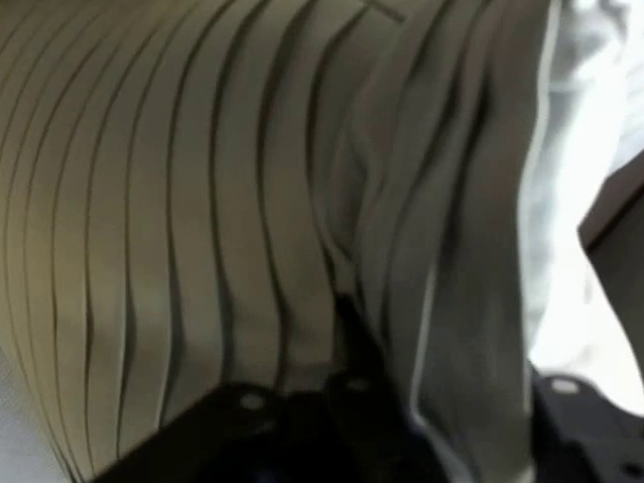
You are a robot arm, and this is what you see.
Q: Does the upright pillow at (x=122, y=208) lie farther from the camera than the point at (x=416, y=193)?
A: yes
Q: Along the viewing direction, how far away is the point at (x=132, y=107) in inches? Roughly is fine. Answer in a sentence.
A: The range from the camera to the point at (x=132, y=107) is 6 inches.
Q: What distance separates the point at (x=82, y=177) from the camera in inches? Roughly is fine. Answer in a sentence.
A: Relative to the camera, the point at (x=82, y=177) sits at a depth of 6 inches.
